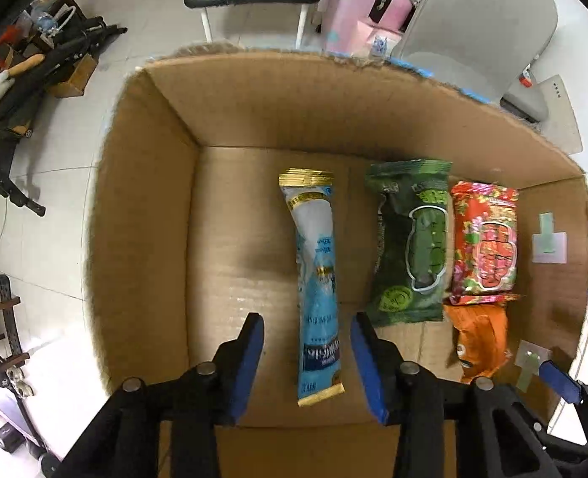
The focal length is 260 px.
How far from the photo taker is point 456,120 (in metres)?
0.117

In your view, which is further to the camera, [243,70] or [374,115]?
[374,115]

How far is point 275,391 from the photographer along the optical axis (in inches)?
7.41

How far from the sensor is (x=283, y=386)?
189 millimetres

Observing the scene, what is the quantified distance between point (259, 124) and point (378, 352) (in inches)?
5.66

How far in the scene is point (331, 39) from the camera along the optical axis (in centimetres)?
73.0

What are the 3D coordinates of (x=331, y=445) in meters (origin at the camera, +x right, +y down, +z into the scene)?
(0.030, 0.172, 0.163)

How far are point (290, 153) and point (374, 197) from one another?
76 millimetres

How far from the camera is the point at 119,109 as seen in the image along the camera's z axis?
83 mm

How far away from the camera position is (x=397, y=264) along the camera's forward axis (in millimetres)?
165

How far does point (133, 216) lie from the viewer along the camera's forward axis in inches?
4.36

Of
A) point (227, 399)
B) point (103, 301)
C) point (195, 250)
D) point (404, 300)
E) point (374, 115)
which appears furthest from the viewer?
point (195, 250)

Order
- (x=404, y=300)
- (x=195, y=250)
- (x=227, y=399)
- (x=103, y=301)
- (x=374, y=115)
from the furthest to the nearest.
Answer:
(x=195, y=250) > (x=404, y=300) > (x=374, y=115) > (x=103, y=301) > (x=227, y=399)

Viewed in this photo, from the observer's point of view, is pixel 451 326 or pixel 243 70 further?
pixel 451 326

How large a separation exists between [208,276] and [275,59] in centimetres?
15.3

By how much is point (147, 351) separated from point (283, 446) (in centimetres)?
13.7

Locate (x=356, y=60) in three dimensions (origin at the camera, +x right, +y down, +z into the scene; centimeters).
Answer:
(2.5, -7.7, 8.8)

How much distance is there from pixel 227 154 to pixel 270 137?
0.041 metres

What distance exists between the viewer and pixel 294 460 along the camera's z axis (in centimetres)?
14.7

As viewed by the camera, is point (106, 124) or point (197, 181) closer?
point (106, 124)

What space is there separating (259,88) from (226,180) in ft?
0.291

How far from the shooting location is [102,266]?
0.088m

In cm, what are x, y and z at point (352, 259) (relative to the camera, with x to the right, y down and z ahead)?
(4.5, 1.6, 19.7)
